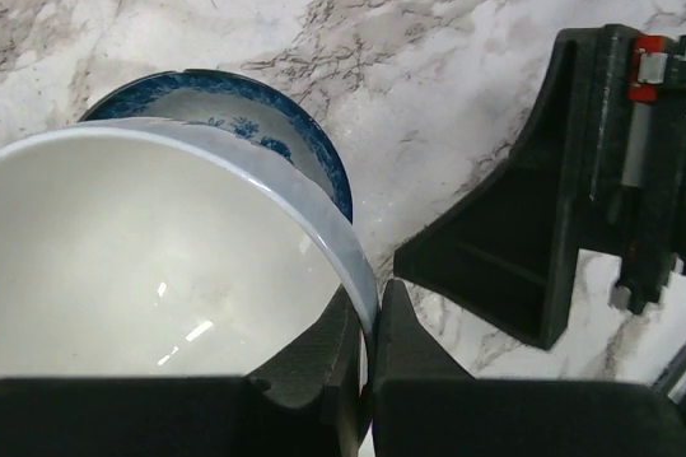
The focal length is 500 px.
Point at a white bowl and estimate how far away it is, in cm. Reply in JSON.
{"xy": [148, 253], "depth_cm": 15.5}
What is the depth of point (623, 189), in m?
0.17
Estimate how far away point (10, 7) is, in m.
0.29
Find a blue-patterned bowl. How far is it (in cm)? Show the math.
Pixel: (228, 101)
Opposite edges: (126, 85), (343, 166)
Size in the image = √((343 − 126)² + (166 − 85)²) = 232 px
True size ≈ 9.0 cm
Distance from the camera = focal length × true size / size in the image = 500 × 9.0 / 232 = 19.4 cm
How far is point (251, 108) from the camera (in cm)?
20.7
